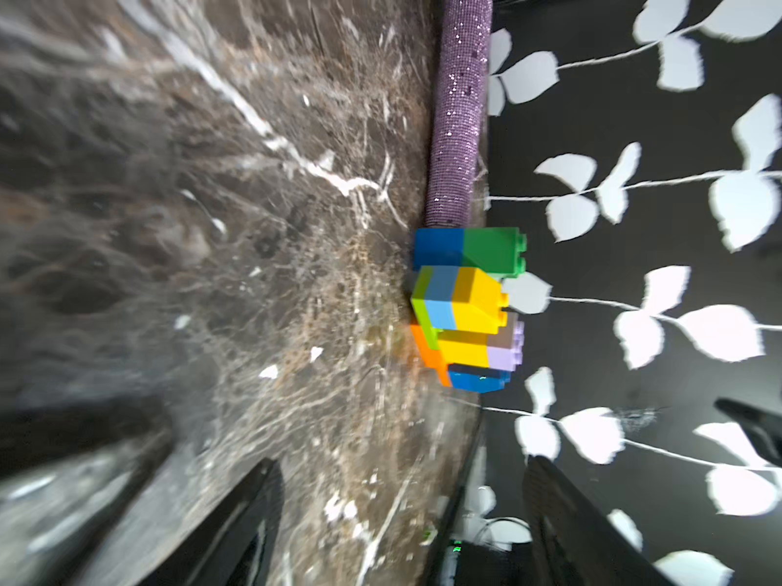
TCP correction for the glittery purple cylindrical microphone handle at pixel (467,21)	right by 5.6 cm; up by 14.6 cm
the yellow block at pixel (480,300) fingertip range	14.8 cm
forward distance from fingertips along the gripper's axis to the glittery purple cylindrical microphone handle	26.4 cm
